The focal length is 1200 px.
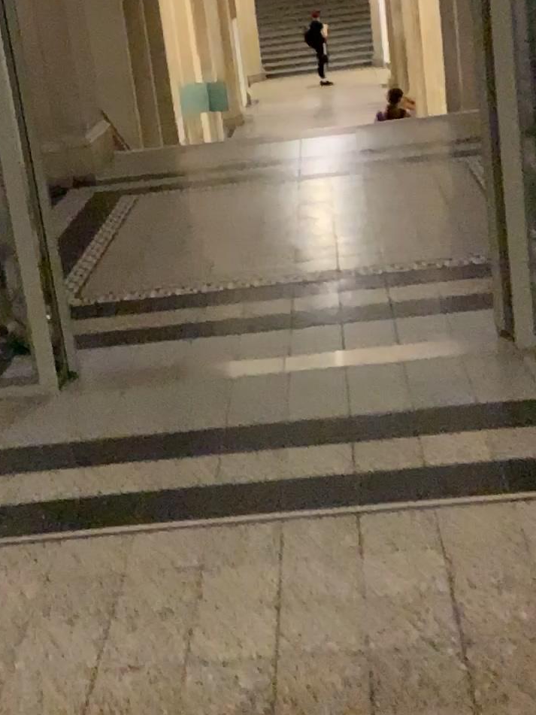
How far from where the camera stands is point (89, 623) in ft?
9.56

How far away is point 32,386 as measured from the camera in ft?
14.6

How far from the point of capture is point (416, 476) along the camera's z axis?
344cm

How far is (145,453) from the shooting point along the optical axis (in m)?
3.80

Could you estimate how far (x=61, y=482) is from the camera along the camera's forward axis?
3.68 m

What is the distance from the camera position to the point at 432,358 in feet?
13.9

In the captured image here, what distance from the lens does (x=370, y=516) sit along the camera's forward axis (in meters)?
3.25

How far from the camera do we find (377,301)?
488 centimetres

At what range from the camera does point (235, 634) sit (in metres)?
2.80
